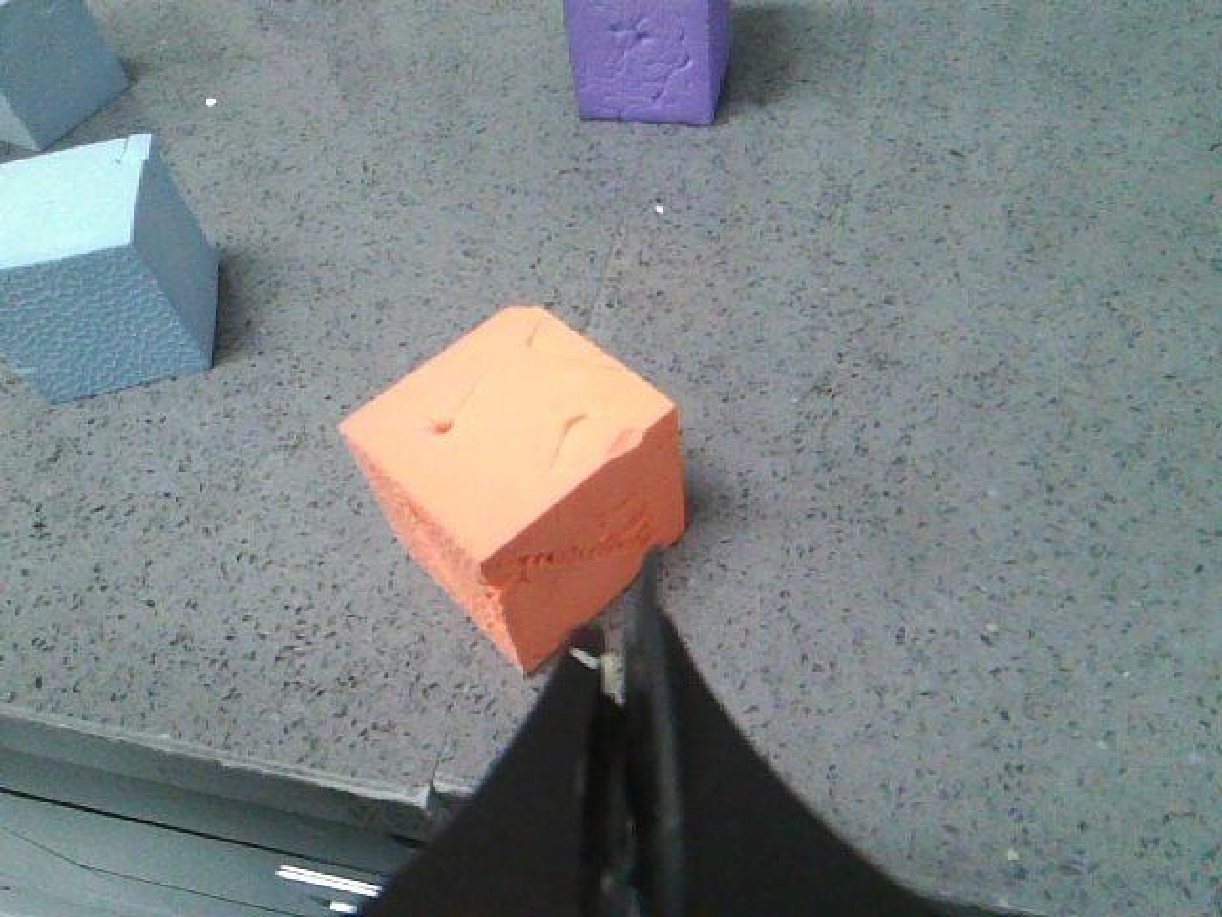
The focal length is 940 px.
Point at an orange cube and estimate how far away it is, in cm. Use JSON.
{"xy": [520, 459], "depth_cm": 22.3}
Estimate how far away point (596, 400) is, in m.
0.232
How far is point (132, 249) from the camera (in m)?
0.294
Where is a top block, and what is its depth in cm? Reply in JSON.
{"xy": [652, 58], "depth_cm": 38.0}
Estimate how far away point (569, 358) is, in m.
0.242
